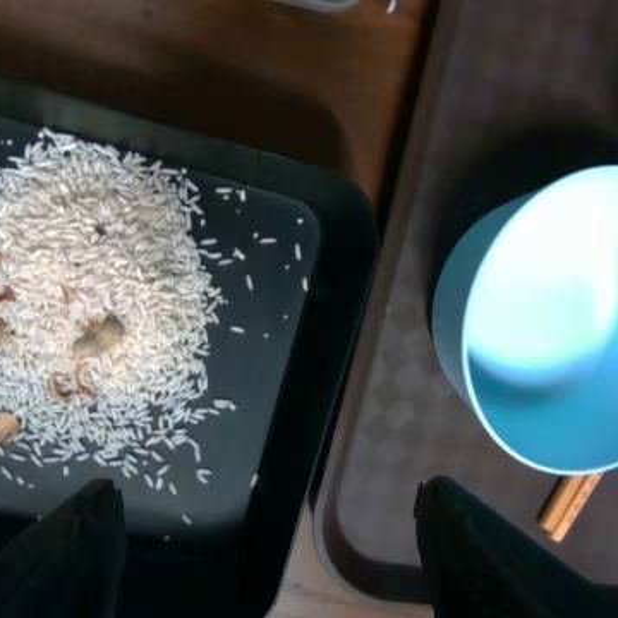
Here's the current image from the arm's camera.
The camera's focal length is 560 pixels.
### Are my fingertips within 31 cm of the small light blue bowl at pixel (577,359)?
[A] Yes
[B] No
[A] Yes

